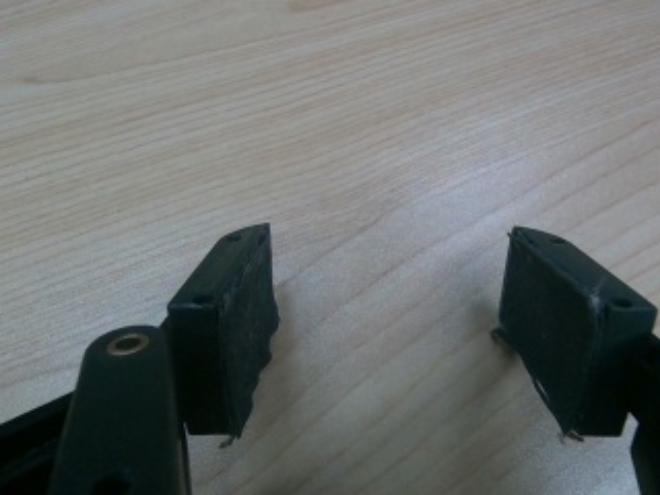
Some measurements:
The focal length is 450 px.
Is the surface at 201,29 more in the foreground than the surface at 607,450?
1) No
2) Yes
1)
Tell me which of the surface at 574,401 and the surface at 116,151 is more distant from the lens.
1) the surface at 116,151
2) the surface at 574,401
1)
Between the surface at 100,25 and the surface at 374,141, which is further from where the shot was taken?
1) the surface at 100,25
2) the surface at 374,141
1)
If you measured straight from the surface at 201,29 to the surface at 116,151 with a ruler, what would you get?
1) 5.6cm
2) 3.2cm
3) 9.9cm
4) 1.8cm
1)
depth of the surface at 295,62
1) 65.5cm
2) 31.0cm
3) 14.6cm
3)
